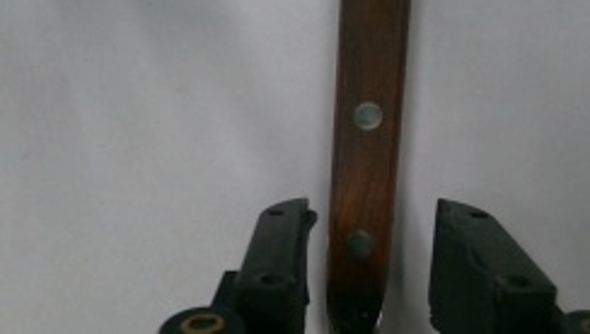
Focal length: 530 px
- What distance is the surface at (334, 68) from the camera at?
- The depth is 0.12m.
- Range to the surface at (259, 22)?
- It's 0.12m away.
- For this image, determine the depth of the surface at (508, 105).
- 0.12m or so.
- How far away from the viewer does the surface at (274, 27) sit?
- Depth: 0.12m.
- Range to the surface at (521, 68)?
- 0.12m, roughly.
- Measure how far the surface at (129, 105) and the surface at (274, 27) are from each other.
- Estimated: 0.04m.
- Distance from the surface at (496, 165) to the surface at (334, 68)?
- Best guess: 0.04m.
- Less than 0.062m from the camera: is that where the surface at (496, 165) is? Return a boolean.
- False
